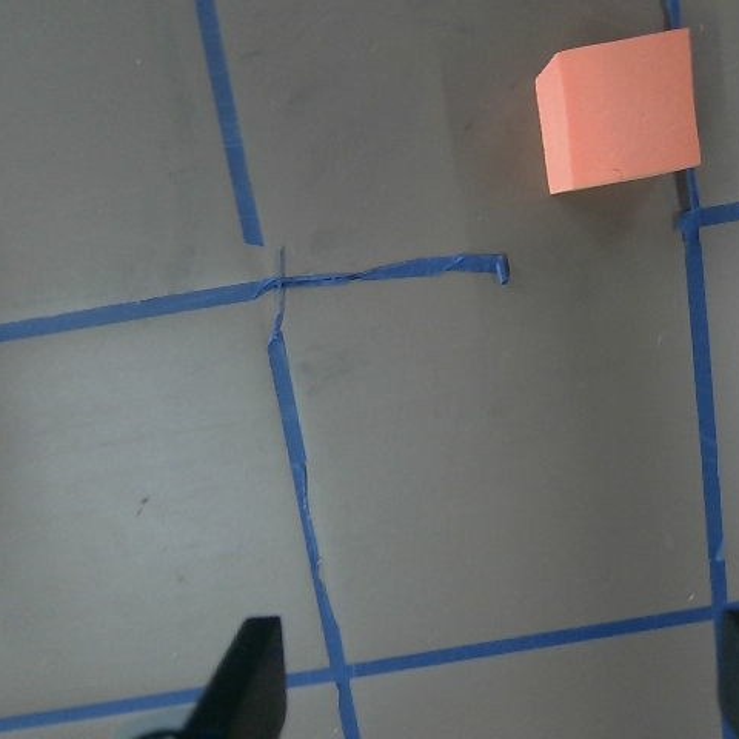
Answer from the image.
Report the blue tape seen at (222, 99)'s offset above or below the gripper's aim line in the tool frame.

The gripper should go 17.8 cm up.

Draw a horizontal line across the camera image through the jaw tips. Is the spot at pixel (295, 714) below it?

Yes.

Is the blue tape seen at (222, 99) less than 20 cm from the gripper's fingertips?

no

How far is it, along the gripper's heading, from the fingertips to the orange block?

Looks like 18.3 cm.

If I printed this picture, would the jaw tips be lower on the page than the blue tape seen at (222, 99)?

Yes.

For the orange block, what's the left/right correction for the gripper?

Estimate: 6.5 cm right.

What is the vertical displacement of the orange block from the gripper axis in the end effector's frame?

Roughly 16.3 cm up.

